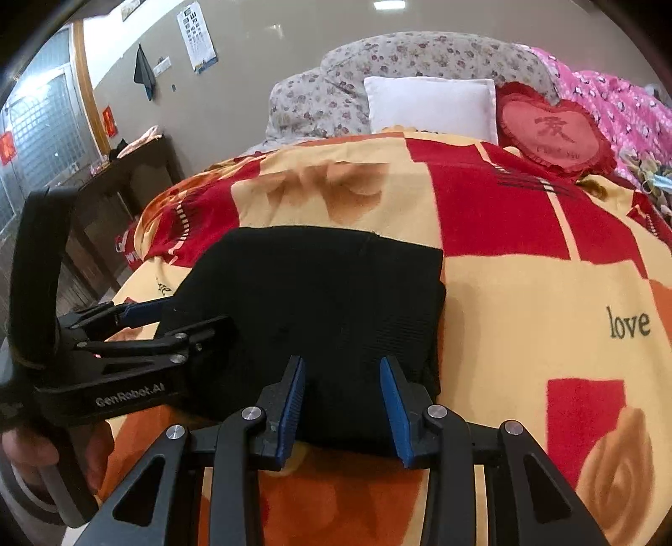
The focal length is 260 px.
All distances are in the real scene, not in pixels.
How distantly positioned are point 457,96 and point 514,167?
440 millimetres

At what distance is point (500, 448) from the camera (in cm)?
6.0

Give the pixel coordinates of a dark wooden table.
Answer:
(121, 177)

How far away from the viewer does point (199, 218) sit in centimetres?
35.2

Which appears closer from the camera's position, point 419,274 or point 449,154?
point 419,274

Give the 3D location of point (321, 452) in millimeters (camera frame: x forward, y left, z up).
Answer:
(135, 9, -92)

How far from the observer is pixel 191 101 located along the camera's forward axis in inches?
38.93

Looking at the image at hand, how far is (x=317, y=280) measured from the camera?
0.538ft

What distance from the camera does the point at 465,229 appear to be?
19.7 cm

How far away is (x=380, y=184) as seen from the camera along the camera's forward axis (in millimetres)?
239

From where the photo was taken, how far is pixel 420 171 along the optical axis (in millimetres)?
227

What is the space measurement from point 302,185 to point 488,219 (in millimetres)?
198

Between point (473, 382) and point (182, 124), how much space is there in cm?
179.8

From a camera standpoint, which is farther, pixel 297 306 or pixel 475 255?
pixel 475 255

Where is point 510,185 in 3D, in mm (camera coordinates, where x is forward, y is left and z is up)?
(195, -169, 111)

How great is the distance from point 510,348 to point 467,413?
0.178ft

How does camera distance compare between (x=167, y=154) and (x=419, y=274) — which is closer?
(x=419, y=274)

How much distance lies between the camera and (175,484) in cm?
4.5
